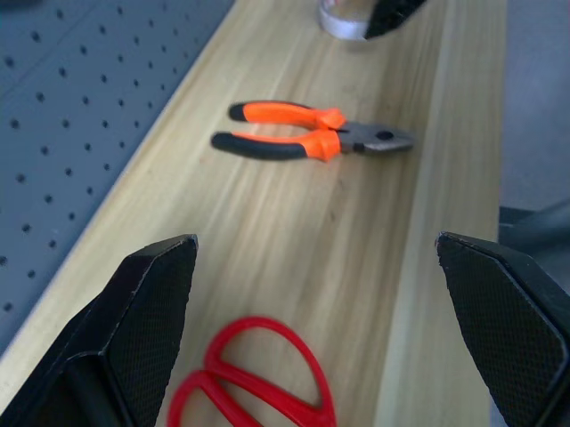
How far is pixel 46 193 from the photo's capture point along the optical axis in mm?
245

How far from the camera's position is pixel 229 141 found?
0.28 meters

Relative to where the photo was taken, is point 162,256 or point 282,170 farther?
point 282,170

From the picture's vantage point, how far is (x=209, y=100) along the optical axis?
0.34m

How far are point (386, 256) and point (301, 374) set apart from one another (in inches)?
3.55

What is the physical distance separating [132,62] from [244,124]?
0.354 ft

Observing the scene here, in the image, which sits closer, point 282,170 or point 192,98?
point 282,170

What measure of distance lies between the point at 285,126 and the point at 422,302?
6.87 inches

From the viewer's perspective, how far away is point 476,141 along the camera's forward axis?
0.26 meters

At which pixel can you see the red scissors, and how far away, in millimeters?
(257, 379), 197 millimeters

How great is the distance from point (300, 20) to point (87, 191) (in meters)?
0.28

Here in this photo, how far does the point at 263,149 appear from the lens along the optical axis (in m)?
0.27

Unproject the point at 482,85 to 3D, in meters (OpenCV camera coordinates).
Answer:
(0.168, -0.109, 0.288)

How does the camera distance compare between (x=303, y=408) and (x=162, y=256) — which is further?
(x=303, y=408)

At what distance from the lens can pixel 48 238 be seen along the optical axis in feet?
0.84

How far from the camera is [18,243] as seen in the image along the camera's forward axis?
23.5 cm

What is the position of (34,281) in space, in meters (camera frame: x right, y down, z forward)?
(-0.182, 0.049, 0.254)

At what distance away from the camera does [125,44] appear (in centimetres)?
28.1
